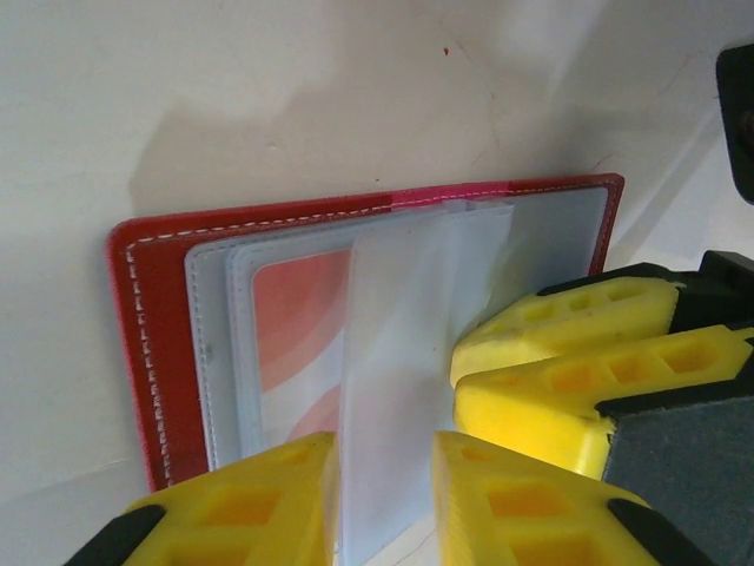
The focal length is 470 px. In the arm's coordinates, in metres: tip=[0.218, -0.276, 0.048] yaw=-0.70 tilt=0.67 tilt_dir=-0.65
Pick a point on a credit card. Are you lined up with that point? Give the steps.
Credit card: pixel (289, 336)
Going straight down, the gripper lands at: (325, 400)
Gap right in the picture ~ -0.008 m
Gap up in the picture ~ 0.020 m
Picture right, in the arm's axes = (cos(yaw), sin(yaw)) = (cos(-0.70), sin(-0.70)) = (0.765, -0.644)
Picture up, in the arm's axes = (-sin(yaw), cos(yaw)) = (0.644, 0.765)
Move = gap right * picture right + gap up * picture up = -0.008 * (0.765, -0.644) + 0.020 * (0.644, 0.765) = (0.007, 0.020) m
Goal = tip + move = (0.218, -0.276) + (0.007, 0.020) = (0.225, -0.256) m
Distance to move = sqrt(0.007**2 + 0.020**2) = 0.021 m
Lined up (within 0.02 m)? 0.021 >= 0.02, so no
